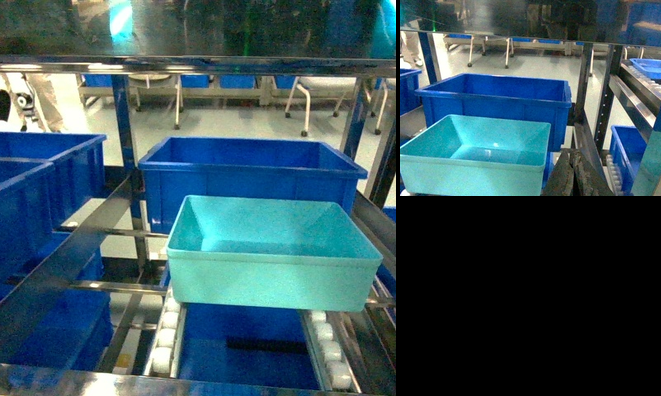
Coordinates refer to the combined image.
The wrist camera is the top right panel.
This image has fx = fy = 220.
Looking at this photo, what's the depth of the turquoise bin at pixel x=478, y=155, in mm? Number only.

668

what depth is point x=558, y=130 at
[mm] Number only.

698

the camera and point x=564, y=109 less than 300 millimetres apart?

no

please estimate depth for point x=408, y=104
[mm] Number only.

1027

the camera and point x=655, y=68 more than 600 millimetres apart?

yes

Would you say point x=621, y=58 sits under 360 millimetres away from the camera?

no

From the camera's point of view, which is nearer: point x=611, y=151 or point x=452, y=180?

point x=452, y=180

